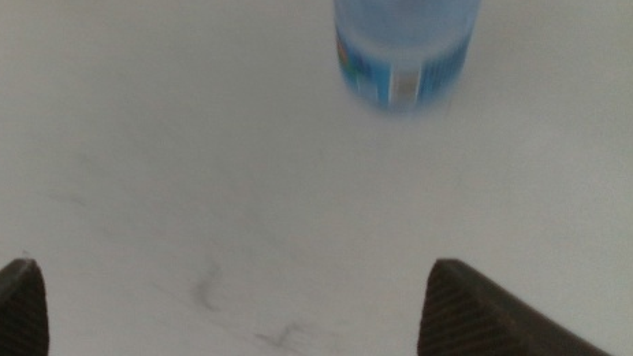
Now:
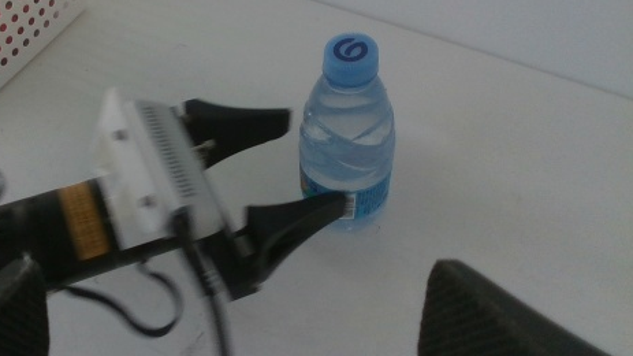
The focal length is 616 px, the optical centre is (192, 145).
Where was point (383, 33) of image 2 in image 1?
out of view
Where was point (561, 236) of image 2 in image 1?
out of view
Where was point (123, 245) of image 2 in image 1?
moved
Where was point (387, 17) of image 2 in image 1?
out of view
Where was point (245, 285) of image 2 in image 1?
moved
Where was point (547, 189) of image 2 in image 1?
out of view
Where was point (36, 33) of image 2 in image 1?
out of view
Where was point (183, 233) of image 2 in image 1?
moved
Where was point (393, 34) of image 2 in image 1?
out of view
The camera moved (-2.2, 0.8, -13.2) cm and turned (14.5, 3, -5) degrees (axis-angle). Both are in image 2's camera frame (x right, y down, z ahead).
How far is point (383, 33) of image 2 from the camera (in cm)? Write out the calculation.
Same point in image 1: out of view, so can't triangulate
Depth by eye ≈ 60.2 cm
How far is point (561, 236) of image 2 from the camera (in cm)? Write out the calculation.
Same point in image 1: out of view, so can't triangulate
Depth by eye ≈ 44.6 cm
